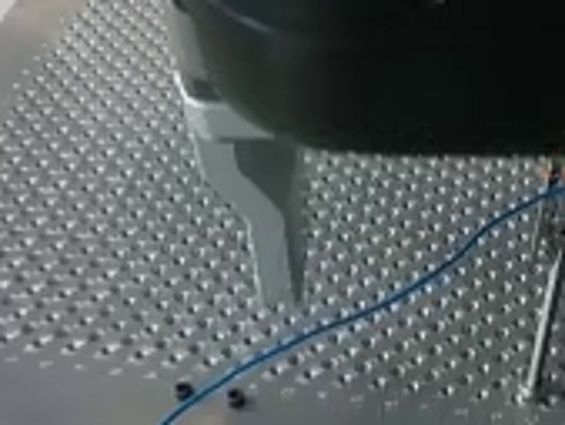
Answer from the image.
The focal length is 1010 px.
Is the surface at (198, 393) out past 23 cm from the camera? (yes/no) yes
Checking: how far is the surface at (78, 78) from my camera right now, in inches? 32.6 in
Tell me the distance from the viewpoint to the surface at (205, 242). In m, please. 0.678 m
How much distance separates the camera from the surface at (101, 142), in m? 0.763 m
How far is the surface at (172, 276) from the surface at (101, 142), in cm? 15.4 cm
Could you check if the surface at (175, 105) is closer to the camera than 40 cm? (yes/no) no
